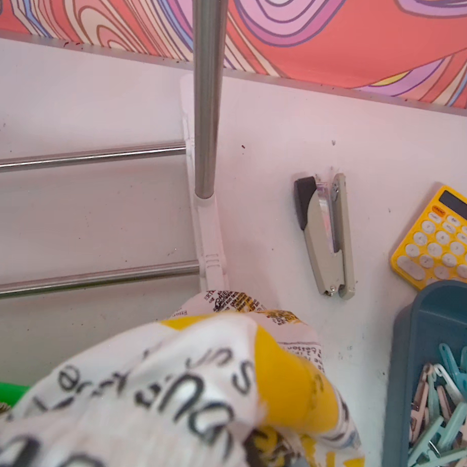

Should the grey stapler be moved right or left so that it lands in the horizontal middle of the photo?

left

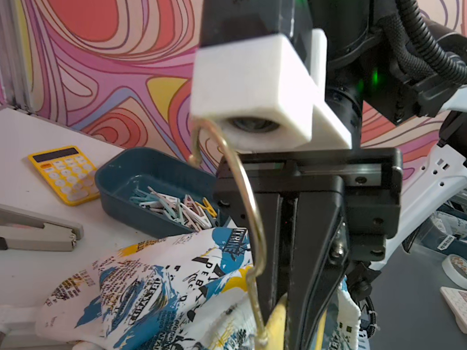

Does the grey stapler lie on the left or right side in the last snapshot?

left

